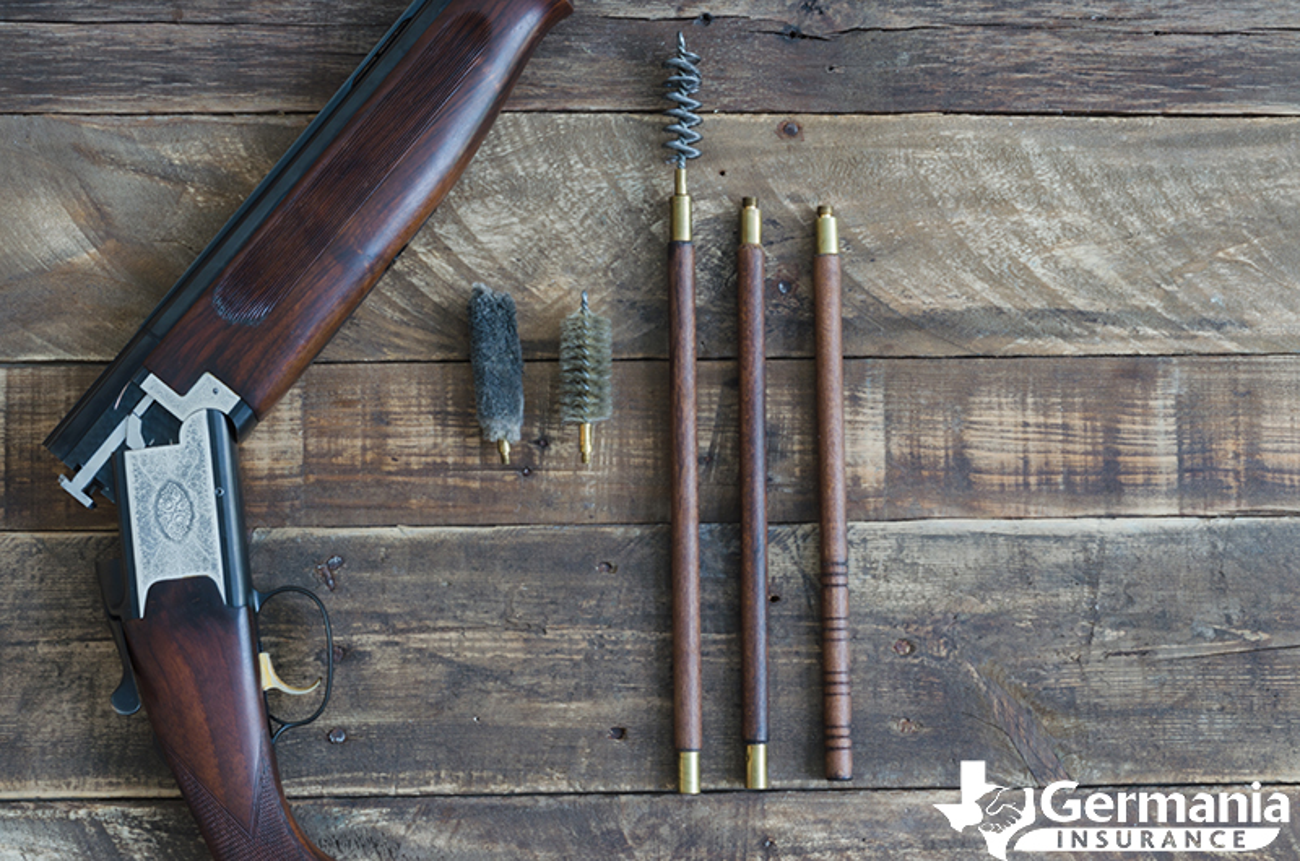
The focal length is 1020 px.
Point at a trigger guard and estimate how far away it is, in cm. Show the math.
Pixel: (329, 657)
Edge pixels: (294, 587), (306, 725)
Size in pixels = √((306 − 294)² + (725 − 587)²) = 139 px
Physical size ≈ 7.1 cm
Distance from the camera = focal length × physical size / size in pixels = 1020 × 7.1 / 139 = 52.1 cm
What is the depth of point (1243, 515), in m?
0.578
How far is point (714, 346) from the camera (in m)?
0.575
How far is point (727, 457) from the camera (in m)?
0.572
